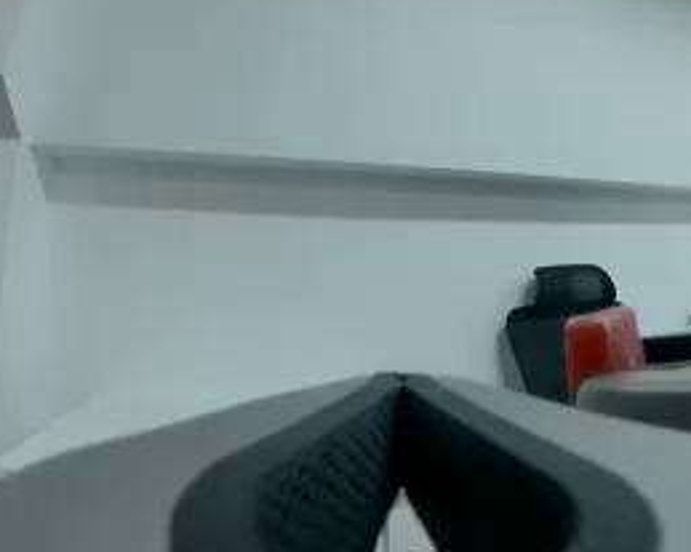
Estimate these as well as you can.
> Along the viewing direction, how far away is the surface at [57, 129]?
1.0 metres.
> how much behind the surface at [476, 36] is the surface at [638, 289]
0.3 metres.
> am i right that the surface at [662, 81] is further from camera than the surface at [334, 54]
Yes.
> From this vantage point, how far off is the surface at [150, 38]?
1.1 metres.
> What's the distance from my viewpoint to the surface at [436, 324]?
1.3 metres.
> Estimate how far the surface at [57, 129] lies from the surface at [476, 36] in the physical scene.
1.4 metres.
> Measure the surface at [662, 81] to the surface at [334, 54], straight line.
1.6 metres.
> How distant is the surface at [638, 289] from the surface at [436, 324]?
1.0 metres.
